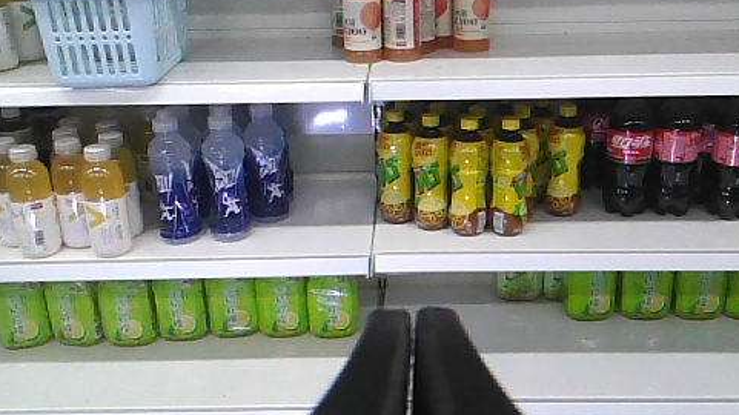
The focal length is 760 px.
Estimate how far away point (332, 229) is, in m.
1.198
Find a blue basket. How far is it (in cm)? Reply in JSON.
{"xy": [102, 20], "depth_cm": 108.3}
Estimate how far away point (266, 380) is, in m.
1.224
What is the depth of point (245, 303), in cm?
129.4
